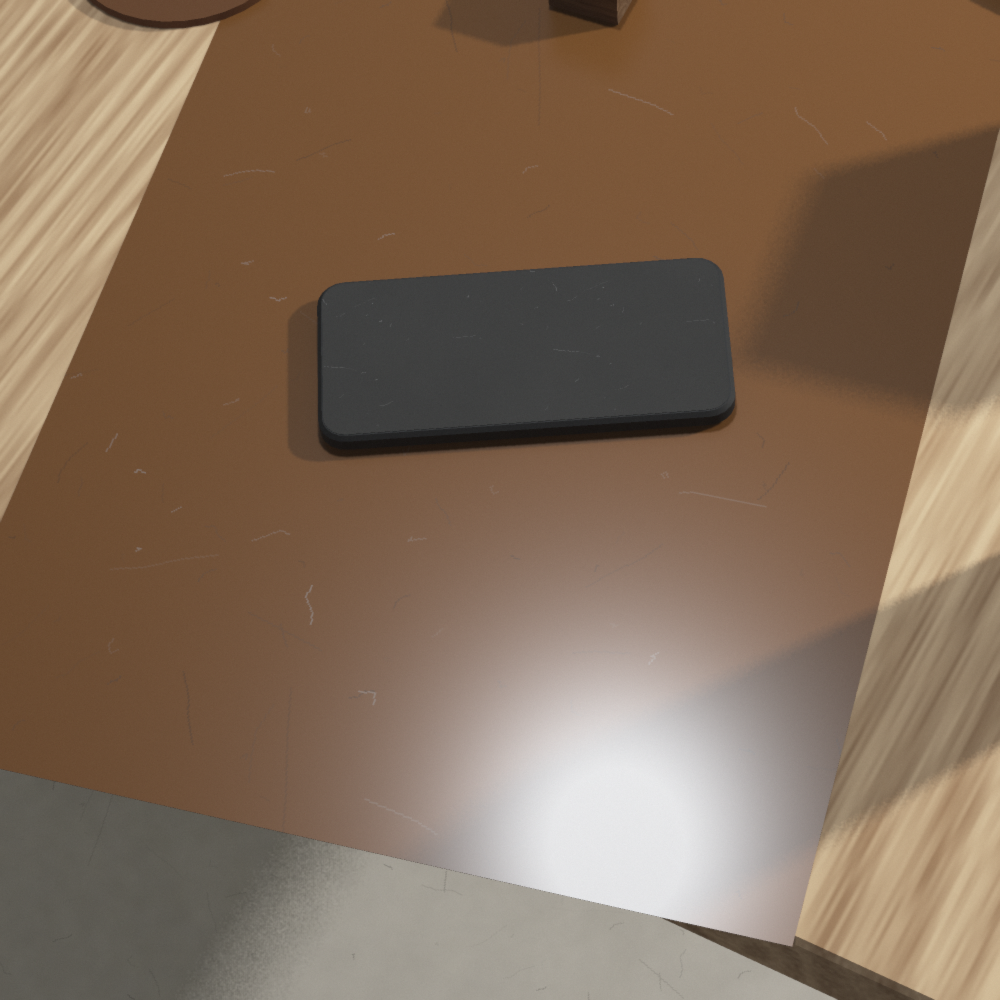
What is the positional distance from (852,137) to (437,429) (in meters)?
0.206

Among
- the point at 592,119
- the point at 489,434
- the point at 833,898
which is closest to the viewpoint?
the point at 833,898

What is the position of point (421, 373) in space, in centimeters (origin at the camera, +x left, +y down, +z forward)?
(2.8, -4.6, 114.1)

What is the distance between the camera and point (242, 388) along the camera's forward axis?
1.152 meters

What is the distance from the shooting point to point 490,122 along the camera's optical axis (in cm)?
121.6

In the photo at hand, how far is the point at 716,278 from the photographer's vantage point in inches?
45.53

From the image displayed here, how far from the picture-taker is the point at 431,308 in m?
1.157

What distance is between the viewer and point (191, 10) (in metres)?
1.254

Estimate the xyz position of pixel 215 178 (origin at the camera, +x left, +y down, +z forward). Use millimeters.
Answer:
(109, -123, 1209)

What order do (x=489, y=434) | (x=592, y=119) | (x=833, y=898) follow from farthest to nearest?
(x=592, y=119)
(x=489, y=434)
(x=833, y=898)

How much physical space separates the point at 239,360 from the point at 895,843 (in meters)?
0.305

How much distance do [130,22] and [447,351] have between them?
0.218 metres

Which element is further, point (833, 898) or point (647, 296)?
point (647, 296)

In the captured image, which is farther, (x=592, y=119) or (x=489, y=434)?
(x=592, y=119)

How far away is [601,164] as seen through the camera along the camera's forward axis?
1201mm

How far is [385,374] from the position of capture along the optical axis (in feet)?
3.745

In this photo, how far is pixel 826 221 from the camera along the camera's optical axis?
1.179 metres

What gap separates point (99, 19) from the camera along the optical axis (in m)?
1.260

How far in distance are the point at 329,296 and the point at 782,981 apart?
2.855 feet

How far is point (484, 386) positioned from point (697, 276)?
9.1cm

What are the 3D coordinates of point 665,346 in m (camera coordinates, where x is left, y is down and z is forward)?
(-0.060, -0.055, 1.141)

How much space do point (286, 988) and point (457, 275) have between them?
867mm

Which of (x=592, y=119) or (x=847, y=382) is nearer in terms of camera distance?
(x=847, y=382)
